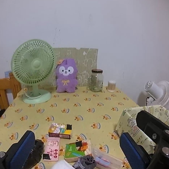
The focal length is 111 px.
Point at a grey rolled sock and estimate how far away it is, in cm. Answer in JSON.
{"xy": [85, 163], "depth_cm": 20.5}
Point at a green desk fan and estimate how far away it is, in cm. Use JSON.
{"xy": [32, 68], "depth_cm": 44.2}
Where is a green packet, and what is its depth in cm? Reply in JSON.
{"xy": [77, 149], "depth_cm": 26.9}
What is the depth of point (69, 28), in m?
0.624
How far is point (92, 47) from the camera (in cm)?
70.0
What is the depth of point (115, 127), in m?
0.399
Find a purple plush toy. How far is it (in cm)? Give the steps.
Position in the image: (66, 77)
Opposite edges: (56, 76), (76, 75)
Size in the image = √((76 - 56)² + (76 - 75)²) = 20 px
Real size ≈ 12.8 cm
Depth = focal length · real size / size in the image = 111 · 12.8 / 20 = 71.0 cm
